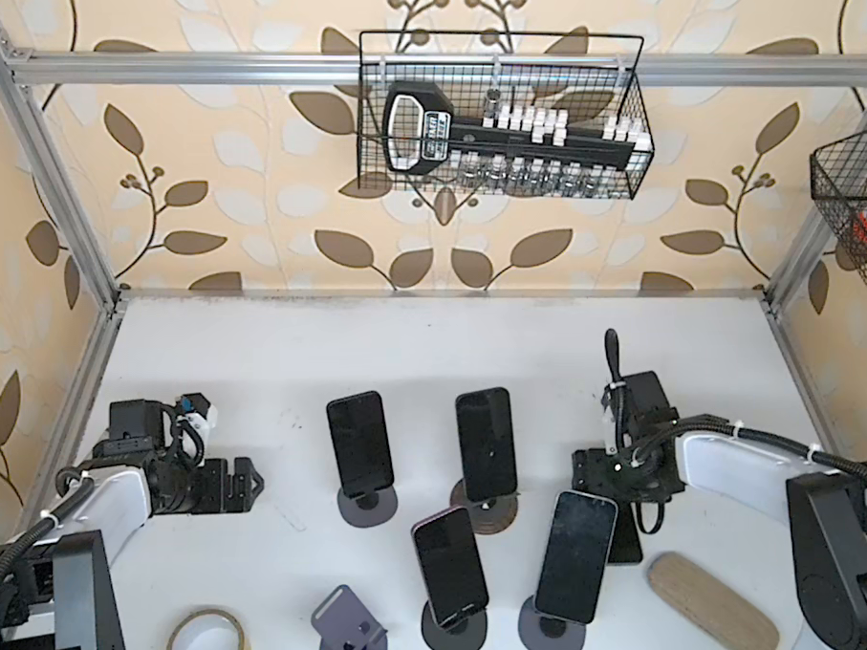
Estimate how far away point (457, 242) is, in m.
1.181
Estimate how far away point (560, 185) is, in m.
0.900
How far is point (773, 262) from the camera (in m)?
1.202
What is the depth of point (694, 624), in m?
0.853
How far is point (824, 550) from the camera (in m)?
0.497
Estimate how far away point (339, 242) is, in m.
1.179
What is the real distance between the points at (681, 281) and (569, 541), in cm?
63.3
